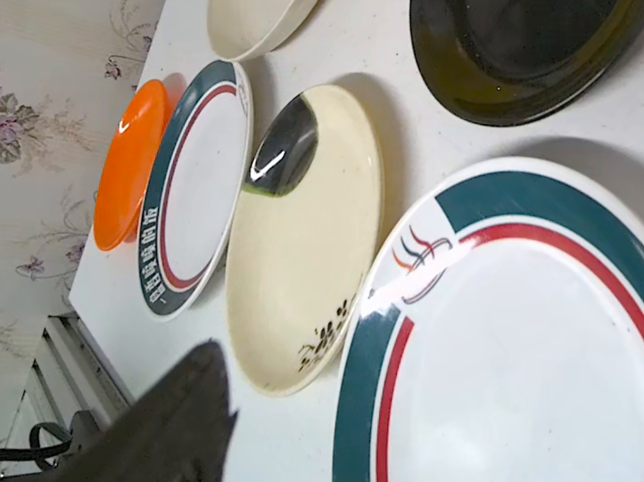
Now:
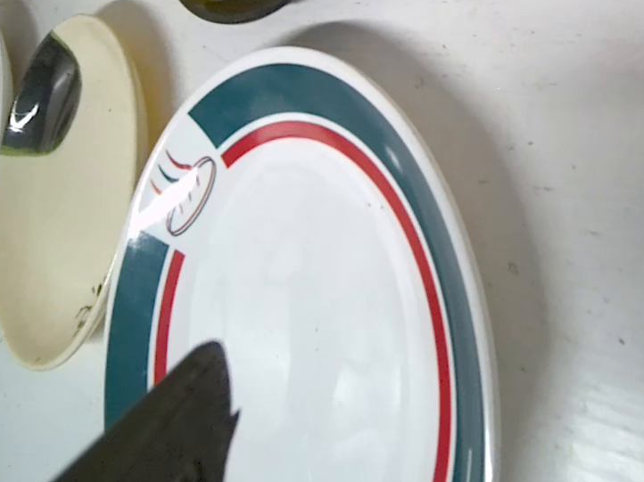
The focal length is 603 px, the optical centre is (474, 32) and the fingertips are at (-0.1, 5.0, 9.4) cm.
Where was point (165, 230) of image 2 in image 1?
[399, 297]
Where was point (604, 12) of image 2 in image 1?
out of view
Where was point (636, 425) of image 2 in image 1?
out of view
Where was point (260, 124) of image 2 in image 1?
[501, 220]
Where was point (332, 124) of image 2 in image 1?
[579, 238]
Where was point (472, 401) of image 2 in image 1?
out of view
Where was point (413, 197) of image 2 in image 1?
out of view
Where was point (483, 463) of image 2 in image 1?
out of view
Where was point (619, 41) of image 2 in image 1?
out of view
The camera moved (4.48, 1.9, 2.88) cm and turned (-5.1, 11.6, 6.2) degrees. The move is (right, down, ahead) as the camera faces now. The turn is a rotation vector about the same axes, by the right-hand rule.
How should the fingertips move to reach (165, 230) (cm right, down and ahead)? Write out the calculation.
In image 1: (399, 297)
Lens distortion: small
Corrected for the turn = (399, 297) rotated by (5.1, -11.6, -6.2) degrees = (302, 258)
Disparity in x = 302 - 165 = 137 px
Pixels from centre = 302 - 474 = -172 px
Depth = (focal length * move right - pixels from centre * move ahead) / disparity = (603 * 4.48 - (-172) * 2.88) / 137 = (2701.44 - (-495.36)) / 137 = 3196.8 / 137 = 23.3 cm
Right of the camera ~ -12.0 cm
Down from the camera ~ 7.2 cm
Offset = (right, down, depth) - fingertips = (-12.0, 7.2, 23.3) - (-0.1, 5.0, 9.4) = (-11.9, 2.2, 13.9) cm
Between the fingers? no
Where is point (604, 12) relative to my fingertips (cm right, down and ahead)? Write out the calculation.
In image 1: out of view, so can't triangulate
Estimated depth ~ 15.3 cm
Right of the camera = (x - centre x) * depth / focal length = (604 - 474) * 15.3 / 603 = 3.3 cm
Down from the camera = (y - centre y) * depth / focal length = (12 - 32) * 15.3 / 603 = -0.5 cm
Offset = (right, down, depth) - fingertips = (3.3, -0.5, 15.3) - (-0.1, 5.0, 9.4) = (3.4, -5.5, 5.9) cm
Between the fingers? no
